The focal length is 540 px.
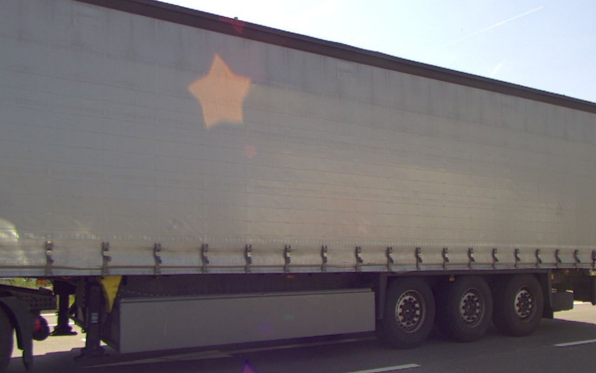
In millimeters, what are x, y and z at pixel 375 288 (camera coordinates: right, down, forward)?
(1056, 1350, 7512)

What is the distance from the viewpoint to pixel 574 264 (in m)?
10.2

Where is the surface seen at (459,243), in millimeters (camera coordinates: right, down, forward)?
(2439, 846, 8418)

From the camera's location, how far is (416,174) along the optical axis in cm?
801

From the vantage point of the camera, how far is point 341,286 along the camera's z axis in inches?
279

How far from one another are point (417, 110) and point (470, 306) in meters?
3.03

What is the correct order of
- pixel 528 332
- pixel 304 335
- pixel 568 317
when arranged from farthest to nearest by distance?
pixel 568 317 → pixel 528 332 → pixel 304 335

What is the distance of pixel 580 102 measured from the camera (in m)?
10.4

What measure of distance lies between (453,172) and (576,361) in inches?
117

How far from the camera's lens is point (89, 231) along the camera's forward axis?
17.6ft

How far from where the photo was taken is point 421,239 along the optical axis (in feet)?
26.4

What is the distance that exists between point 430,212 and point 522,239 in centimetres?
225

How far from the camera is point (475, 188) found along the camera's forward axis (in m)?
8.75

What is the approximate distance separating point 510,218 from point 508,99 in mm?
1857

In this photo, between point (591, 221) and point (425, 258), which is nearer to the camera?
point (425, 258)

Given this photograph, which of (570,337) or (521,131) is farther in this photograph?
(521,131)

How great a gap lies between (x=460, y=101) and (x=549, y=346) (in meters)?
3.68

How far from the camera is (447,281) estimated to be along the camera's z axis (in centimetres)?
912

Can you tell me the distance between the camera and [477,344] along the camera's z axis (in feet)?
26.0

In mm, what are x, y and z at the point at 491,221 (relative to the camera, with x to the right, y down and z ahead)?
(3051, 556, 8876)

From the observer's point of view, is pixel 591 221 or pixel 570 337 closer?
pixel 570 337

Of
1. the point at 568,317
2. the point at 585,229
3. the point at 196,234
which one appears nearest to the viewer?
the point at 196,234

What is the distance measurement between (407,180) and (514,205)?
2359mm
